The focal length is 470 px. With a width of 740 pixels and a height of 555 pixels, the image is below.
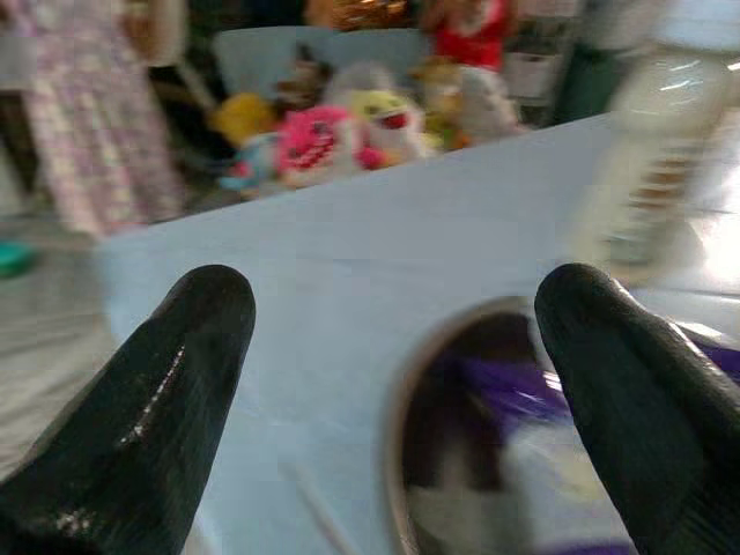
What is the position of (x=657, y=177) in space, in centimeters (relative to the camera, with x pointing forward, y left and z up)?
(19.9, -12.0, 4.0)

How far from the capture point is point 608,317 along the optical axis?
80mm

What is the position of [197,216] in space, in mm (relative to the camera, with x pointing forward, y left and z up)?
(281, 106, 33)

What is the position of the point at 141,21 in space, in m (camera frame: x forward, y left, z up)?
(0.947, 0.471, 0.509)

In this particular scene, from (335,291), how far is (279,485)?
10.5 centimetres

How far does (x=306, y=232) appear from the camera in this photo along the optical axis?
0.282m

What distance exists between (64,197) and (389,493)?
42.49 inches

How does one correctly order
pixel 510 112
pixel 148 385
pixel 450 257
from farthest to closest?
pixel 510 112 > pixel 450 257 > pixel 148 385

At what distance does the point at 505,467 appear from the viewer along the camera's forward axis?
163 millimetres

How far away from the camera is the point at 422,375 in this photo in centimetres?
17.9

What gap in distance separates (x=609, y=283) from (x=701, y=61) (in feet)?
0.461

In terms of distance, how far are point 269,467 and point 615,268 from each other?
0.183m

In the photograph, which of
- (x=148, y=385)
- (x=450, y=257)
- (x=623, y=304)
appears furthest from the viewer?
(x=450, y=257)

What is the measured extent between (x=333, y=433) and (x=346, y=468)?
0.050ft

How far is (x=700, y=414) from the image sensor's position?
0.061 meters

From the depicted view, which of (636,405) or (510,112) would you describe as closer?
(636,405)

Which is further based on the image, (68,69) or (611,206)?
(68,69)

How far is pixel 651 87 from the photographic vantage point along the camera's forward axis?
18.8cm

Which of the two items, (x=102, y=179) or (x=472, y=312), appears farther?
(x=102, y=179)

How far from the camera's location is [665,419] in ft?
0.214

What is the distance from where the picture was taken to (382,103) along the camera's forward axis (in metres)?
0.881

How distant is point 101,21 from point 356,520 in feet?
3.359

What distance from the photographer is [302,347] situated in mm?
211
